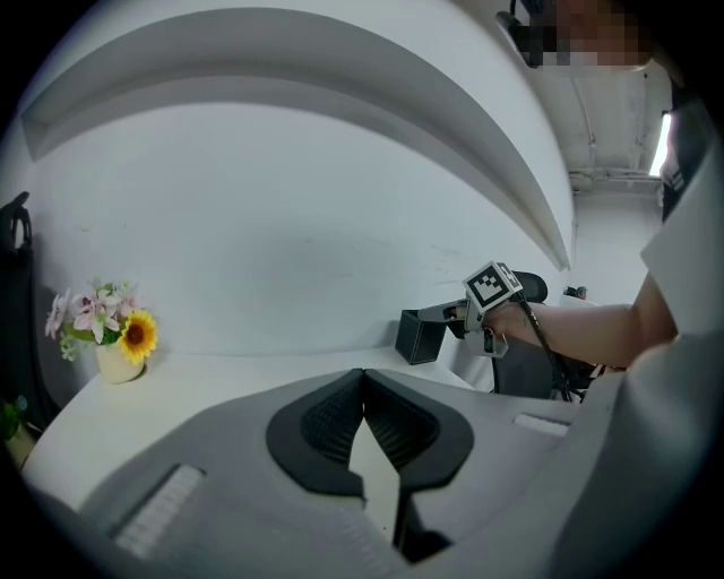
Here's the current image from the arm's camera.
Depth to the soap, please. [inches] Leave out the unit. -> Not in view.
Is a black square open-topped pen holder visible? Reply YES or NO. -> YES.
